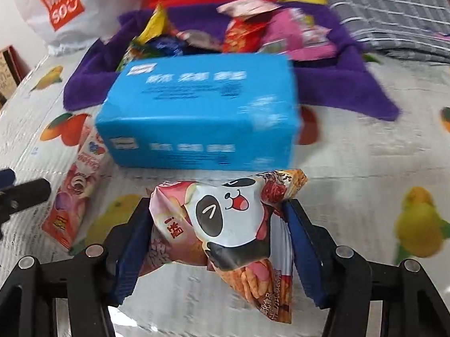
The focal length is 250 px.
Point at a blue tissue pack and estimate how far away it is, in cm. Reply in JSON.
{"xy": [205, 111], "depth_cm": 16.4}
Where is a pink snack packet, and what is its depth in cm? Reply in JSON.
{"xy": [62, 222], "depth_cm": 16.2}
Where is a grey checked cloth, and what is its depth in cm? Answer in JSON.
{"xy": [397, 11], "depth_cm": 30.5}
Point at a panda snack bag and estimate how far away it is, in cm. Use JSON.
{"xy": [231, 227], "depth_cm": 9.1}
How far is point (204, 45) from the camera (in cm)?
28.1
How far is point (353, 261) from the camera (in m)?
0.07
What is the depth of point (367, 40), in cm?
27.0
